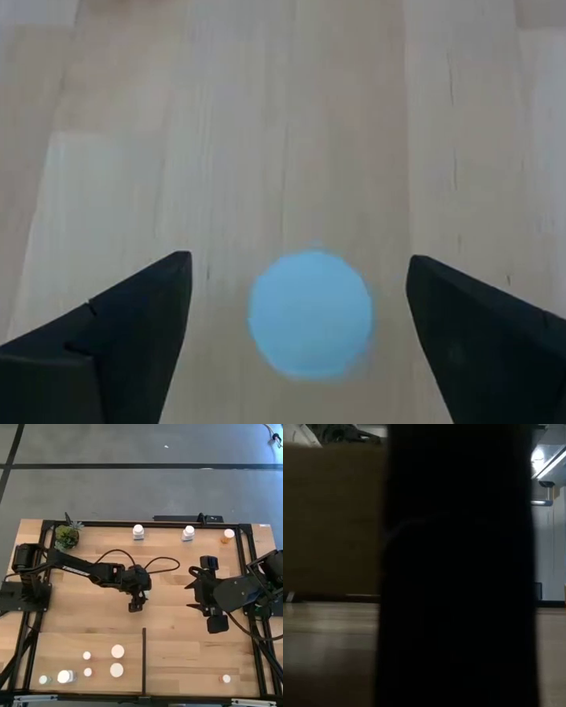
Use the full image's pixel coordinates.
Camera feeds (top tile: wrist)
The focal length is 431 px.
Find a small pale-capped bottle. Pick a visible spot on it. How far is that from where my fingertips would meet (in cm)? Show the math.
Where the fingertips would meet: at (302, 275), depth ≈ 11.0 cm
Small pale-capped bottle: at (309, 315), depth ≈ 8.9 cm
Ahead = object depth - fingertip depth = 8.9 - 11.0 = -2.1 cm
Right of the fingertips ≈ 0.0 cm
Down from the fingertips ≈ 0.5 cm
Straight-line distance = √(ahead² + right² + down²) = √((-2.1)² + 0.0² + 0.5²) = 2.2 cm
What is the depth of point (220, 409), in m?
0.142
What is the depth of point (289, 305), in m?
0.089
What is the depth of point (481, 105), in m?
0.169
